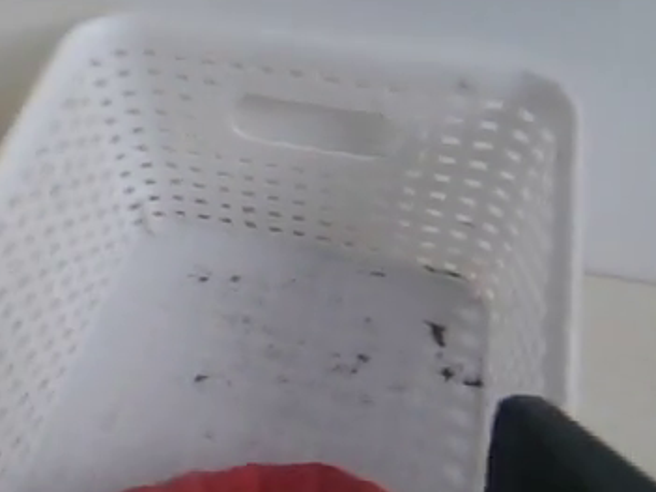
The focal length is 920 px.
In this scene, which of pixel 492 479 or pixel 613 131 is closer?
pixel 492 479

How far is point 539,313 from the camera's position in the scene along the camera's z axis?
0.23 m

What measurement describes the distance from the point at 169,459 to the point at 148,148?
100 mm

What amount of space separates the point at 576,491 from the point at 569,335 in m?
0.11

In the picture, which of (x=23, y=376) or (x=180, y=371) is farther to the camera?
(x=180, y=371)

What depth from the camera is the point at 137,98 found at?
0.936 ft

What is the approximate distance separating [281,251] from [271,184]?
0.03 meters

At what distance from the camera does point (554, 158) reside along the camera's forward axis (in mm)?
247

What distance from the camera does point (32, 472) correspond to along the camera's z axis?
0.885 feet

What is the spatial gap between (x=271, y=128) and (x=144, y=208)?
0.06m

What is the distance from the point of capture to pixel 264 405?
0.940 ft

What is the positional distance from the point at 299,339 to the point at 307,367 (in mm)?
10

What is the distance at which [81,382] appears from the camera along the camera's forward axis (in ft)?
0.95

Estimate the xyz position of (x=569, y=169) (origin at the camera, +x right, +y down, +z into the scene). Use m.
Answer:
(0.059, -0.019, 0.236)

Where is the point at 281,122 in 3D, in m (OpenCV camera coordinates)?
(-0.014, -0.039, 0.286)

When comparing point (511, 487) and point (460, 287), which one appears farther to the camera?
point (460, 287)

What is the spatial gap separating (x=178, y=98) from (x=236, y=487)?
0.12 meters

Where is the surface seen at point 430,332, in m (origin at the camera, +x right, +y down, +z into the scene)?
(0.033, 0.028, 0.305)

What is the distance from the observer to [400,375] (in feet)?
0.97

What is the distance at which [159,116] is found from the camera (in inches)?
11.46

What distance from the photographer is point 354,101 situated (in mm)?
271

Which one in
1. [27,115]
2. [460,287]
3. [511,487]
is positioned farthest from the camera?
[460,287]

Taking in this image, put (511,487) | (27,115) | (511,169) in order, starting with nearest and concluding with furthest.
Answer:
(511,487) < (27,115) < (511,169)
